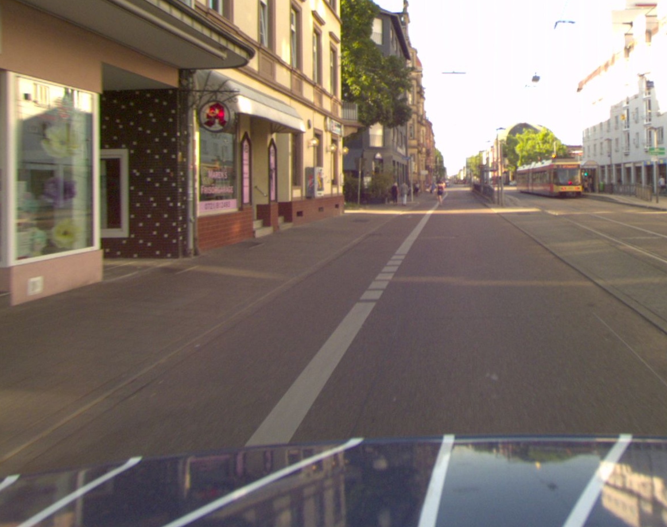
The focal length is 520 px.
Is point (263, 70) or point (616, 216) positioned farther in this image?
point (616, 216)

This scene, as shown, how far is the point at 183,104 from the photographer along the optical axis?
33.7 feet

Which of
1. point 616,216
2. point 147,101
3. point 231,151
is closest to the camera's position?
point 147,101

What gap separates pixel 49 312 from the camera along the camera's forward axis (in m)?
7.49

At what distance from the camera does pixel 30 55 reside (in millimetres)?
6962

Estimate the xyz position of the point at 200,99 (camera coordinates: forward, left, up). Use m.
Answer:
(10.42, 2.44, 3.16)

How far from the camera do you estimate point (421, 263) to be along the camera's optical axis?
410 inches

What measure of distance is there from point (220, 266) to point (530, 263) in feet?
19.6

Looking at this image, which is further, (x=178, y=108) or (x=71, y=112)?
(x=178, y=108)

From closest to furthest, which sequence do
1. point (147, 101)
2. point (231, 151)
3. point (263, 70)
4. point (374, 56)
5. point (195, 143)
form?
point (147, 101) < point (195, 143) < point (231, 151) < point (263, 70) < point (374, 56)

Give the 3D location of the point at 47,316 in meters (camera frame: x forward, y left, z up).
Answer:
(7.32, 3.24, -0.54)

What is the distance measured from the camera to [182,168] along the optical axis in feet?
34.6

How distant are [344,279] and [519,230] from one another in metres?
9.18

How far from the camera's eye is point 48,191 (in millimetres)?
9454

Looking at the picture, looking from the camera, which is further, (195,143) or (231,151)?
(231,151)

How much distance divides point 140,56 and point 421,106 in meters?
61.2

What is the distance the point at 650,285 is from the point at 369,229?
11190 millimetres

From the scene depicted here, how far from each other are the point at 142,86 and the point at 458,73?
2580cm

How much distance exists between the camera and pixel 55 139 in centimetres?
780

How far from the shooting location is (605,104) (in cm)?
6084

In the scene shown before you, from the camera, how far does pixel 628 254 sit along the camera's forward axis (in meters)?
11.1

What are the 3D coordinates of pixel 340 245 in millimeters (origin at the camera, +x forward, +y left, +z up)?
(13858, -296, 472)

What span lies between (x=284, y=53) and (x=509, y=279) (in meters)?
10.7
